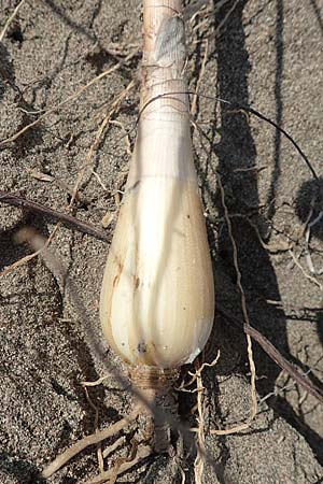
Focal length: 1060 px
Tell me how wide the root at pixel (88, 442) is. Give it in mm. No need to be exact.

From the image, the width of the root at pixel (88, 442) is estimated at 3 millimetres.

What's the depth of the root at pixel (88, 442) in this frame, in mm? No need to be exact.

The camera sees the root at pixel (88, 442) at a depth of 370 millimetres.

